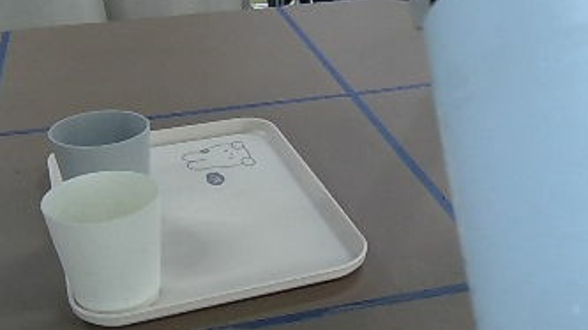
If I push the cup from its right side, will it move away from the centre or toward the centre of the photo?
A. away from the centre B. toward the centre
A
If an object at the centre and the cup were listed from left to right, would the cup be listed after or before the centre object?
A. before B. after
A
